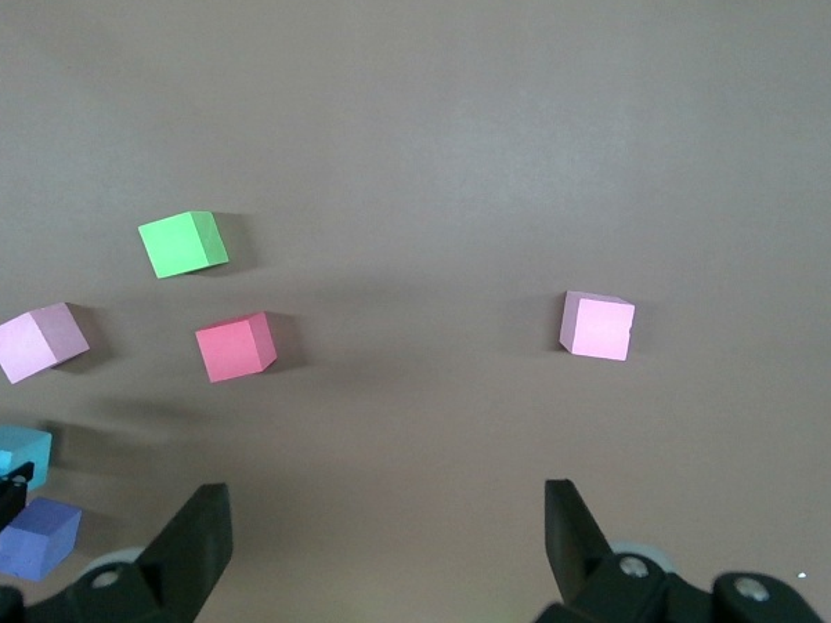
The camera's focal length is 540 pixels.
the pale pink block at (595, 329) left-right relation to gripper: right
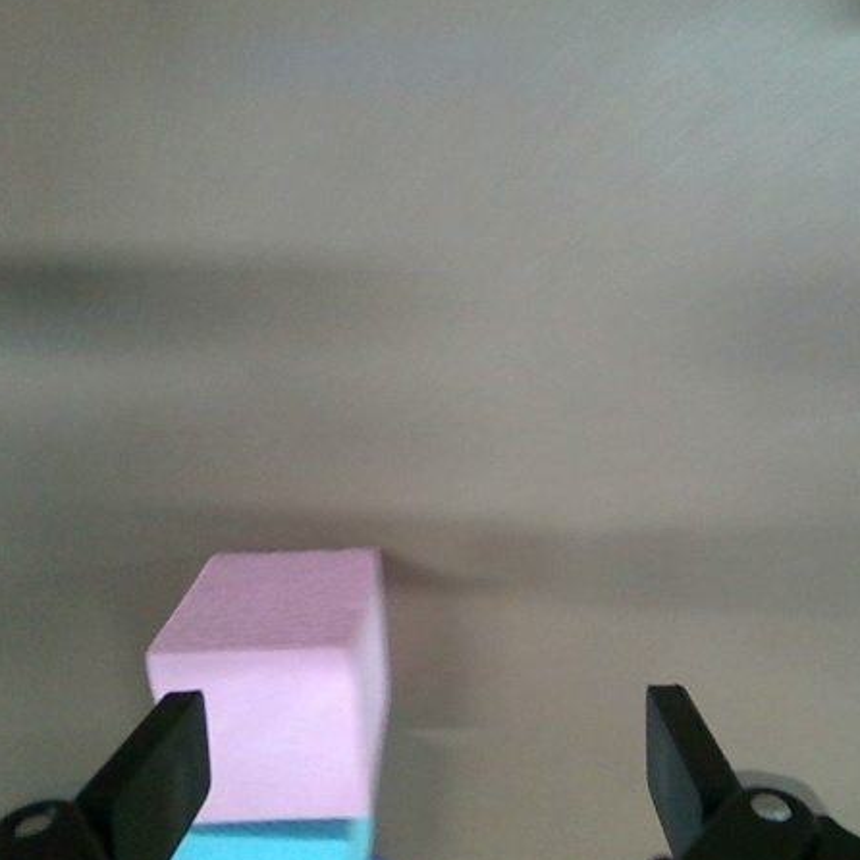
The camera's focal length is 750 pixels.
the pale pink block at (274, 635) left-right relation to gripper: left
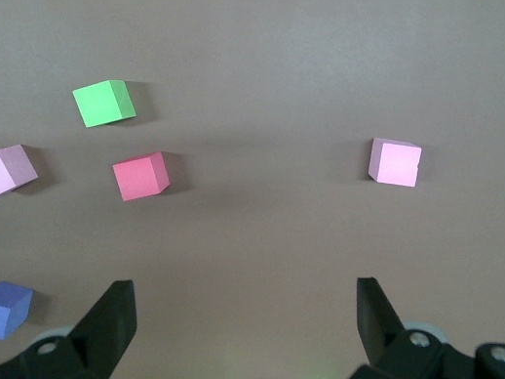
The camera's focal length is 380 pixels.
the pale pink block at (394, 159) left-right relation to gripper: right
